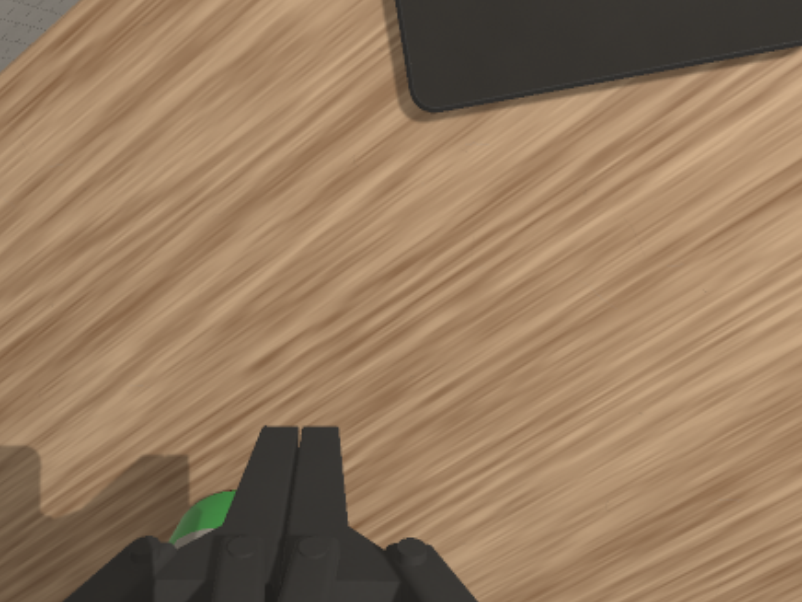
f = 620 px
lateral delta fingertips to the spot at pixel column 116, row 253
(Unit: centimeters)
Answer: Should be 8.4 centimeters to the left.
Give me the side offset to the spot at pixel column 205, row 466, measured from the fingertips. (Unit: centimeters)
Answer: My estimate is 5.0 centimeters to the left.
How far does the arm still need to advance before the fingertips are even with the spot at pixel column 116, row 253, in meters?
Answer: That'd be 0.117 meters.
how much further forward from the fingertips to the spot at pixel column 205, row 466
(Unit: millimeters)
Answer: Something like 117 millimeters.
